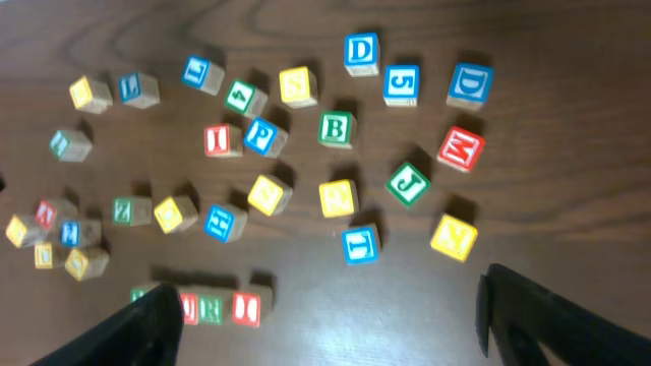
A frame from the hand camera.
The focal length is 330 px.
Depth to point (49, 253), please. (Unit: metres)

0.416 m.

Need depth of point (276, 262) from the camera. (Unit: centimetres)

36.0 cm.

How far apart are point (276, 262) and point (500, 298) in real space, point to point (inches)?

11.8 in.

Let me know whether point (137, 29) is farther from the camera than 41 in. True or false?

False.

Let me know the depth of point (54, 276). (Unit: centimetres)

45.5 cm.

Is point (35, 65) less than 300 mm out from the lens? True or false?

False.

